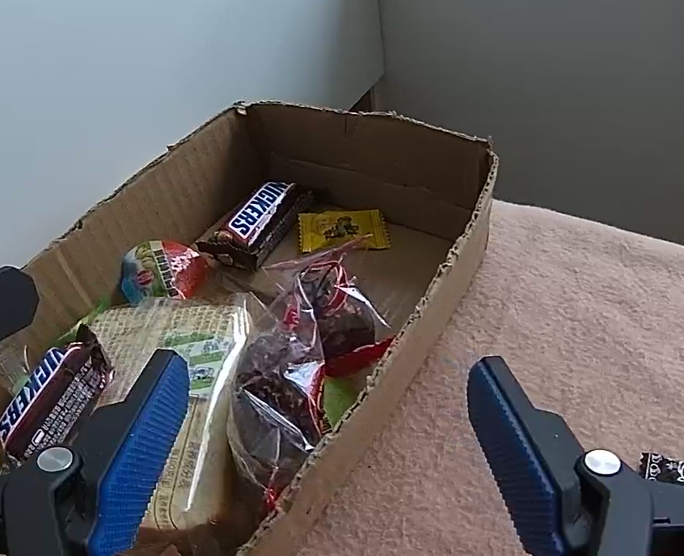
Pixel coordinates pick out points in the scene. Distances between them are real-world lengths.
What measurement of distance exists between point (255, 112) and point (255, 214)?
71 millimetres

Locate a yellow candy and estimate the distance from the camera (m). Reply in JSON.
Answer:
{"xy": [344, 231], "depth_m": 0.261}

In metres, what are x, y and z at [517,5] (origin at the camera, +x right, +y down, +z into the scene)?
(0.233, -0.346, 0.545)

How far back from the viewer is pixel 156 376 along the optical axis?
0.102 metres

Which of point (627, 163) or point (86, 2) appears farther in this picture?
point (627, 163)

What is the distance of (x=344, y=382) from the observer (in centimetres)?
18.6

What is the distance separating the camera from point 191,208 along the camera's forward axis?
0.277 metres

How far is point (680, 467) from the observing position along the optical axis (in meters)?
0.154

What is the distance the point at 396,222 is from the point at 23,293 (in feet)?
0.652

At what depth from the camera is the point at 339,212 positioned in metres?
0.271

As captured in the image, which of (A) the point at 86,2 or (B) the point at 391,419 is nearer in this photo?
(B) the point at 391,419

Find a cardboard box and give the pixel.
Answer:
[455,280]

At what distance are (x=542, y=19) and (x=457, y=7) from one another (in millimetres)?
119

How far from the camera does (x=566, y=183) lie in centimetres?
69.4

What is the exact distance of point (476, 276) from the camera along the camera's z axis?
0.247m

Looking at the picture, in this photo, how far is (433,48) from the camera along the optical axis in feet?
2.122

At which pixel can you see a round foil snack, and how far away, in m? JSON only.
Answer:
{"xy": [160, 272], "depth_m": 0.247}

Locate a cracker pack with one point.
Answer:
[180,345]

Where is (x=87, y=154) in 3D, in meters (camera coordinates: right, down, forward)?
(-0.179, -0.084, 0.310)

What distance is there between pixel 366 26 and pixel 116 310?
22.18 inches

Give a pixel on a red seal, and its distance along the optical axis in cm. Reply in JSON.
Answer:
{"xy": [281, 393], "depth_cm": 14.8}

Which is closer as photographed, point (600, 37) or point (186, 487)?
point (186, 487)
